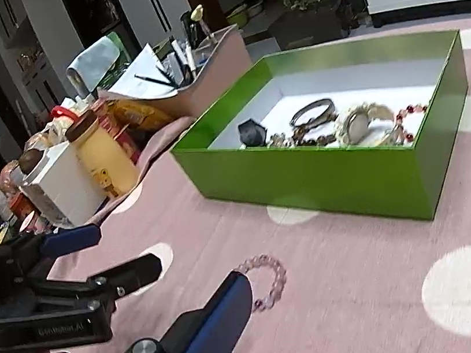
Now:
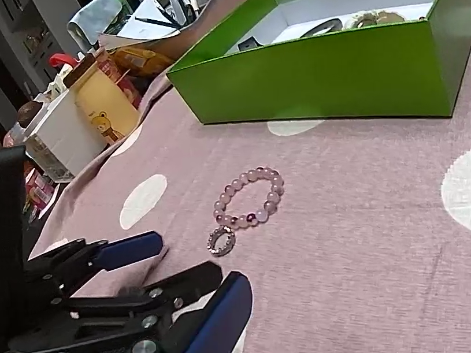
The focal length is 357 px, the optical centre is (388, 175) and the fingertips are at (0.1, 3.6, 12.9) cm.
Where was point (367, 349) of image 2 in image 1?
out of view
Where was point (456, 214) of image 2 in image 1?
[434, 313]
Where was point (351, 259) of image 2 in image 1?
[347, 347]
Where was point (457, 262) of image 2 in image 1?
out of view
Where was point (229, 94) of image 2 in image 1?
[230, 177]
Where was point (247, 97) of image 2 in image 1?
[248, 182]
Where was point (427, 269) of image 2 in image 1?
out of view
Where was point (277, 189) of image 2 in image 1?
[280, 278]
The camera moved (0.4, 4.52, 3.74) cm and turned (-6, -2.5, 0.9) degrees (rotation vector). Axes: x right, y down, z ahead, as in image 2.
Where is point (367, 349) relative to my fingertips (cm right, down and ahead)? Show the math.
Same point in image 1: out of view, so can't triangulate
Estimated depth ≈ 15.2 cm
Right of the camera ≈ -1.0 cm
Down from the camera ≈ 8.2 cm
Offset = (right, down, depth) − fingertips = (-1.0, 8.2, 15.2) − (0.1, 3.6, 12.9) = (-1.1, 4.6, 2.3) cm
Would closing now pinch that exact spot? no
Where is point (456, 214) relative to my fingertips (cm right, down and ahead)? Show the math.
Same point in image 1: (434, 313)
Lens distortion: too large to triangulate
Estimated depth ≈ 18.7 cm
Right of the camera = (x − centre x) × depth / focal length = (456 − 388) × 18.7 / 357 = 3.6 cm
Down from the camera = (y − centre y) × depth / focal length = (214 − 175) × 18.7 / 357 = 2.0 cm
Offset = (right, down, depth) − fingertips = (3.6, 2.0, 18.7) − (0.1, 3.6, 12.9) = (3.5, -1.6, 5.8) cm
Would closing now pinch that exact spot? no
